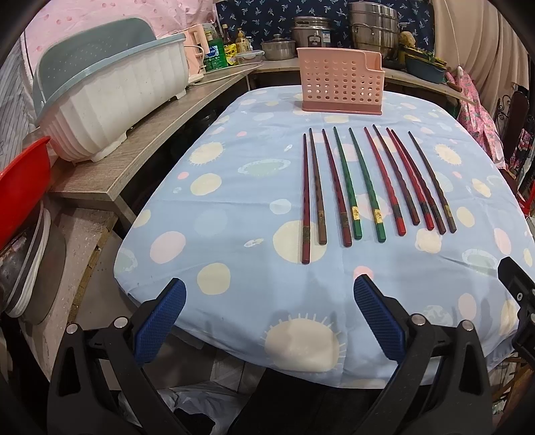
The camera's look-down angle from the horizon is 50°.
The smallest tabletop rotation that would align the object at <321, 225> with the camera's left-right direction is 84°.
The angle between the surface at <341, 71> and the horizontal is 89°.
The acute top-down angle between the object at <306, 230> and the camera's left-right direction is 83°.
